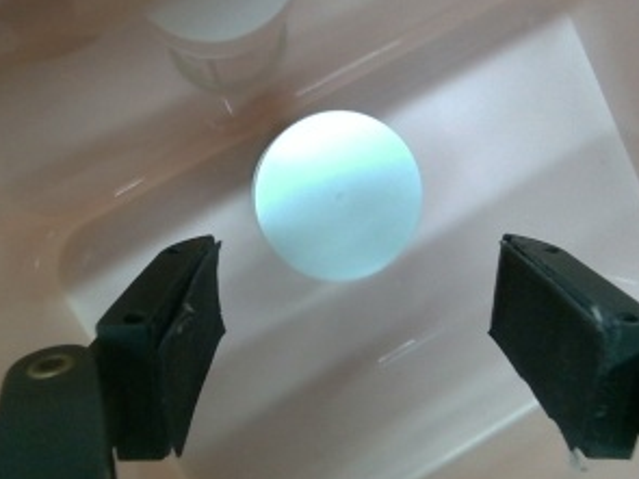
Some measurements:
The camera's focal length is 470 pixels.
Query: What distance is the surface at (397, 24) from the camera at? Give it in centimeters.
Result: Roughly 16.0 cm from the viewpoint.
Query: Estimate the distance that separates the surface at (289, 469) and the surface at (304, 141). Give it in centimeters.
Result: Straight line: 12.6 cm.
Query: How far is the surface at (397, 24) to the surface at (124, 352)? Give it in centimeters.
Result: Roughly 14.0 cm.
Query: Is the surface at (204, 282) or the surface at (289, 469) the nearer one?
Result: The surface at (204, 282) is closer.
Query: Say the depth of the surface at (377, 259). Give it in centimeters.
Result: Around 11.2 cm.
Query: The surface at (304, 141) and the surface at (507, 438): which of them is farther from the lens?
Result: I think the surface at (507, 438).
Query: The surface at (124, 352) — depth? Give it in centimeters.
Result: Estimated at 6.8 cm.
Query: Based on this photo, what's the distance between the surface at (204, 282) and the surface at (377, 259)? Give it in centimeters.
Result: About 4.2 cm, straight-line.
